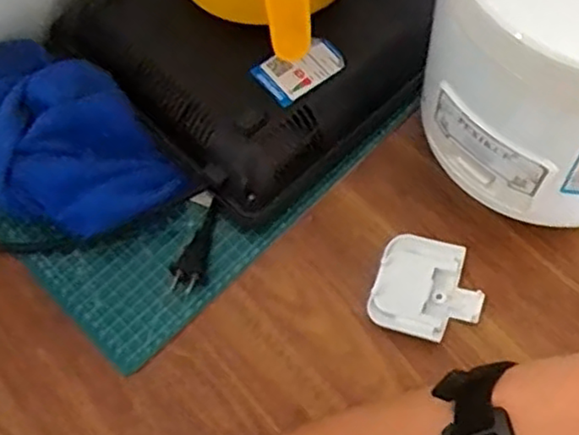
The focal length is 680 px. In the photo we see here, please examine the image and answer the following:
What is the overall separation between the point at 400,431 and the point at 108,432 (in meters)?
0.246

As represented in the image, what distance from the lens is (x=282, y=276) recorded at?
20.55 inches

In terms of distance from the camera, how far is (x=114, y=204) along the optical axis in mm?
543

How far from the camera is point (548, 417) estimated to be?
0.960 ft

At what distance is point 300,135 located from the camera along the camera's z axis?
0.527 metres

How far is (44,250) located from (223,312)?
0.158m

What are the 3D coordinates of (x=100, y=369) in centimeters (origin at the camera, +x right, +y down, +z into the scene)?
(-14.3, 11.5, 51.4)

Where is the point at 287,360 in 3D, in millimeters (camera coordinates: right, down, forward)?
(-1, 105, 495)

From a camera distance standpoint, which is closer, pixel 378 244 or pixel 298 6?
pixel 298 6

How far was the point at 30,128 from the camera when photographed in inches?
20.56

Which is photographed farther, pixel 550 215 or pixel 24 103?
pixel 24 103

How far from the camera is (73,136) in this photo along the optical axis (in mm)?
528

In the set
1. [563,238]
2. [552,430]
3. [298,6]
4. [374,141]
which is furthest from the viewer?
[374,141]

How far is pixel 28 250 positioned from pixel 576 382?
0.436 meters

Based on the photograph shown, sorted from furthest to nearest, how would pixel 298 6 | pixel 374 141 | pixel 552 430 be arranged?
pixel 374 141 → pixel 298 6 → pixel 552 430

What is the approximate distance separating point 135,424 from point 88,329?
87 mm

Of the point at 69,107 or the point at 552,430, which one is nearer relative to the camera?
the point at 552,430

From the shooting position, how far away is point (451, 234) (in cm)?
52.2

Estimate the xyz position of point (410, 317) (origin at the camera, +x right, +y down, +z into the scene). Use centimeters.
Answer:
(8.8, 7.3, 49.0)

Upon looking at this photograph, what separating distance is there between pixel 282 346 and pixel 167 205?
0.474 feet

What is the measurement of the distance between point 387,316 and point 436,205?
0.103 m

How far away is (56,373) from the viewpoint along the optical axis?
0.516m

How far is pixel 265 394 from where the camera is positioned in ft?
1.590
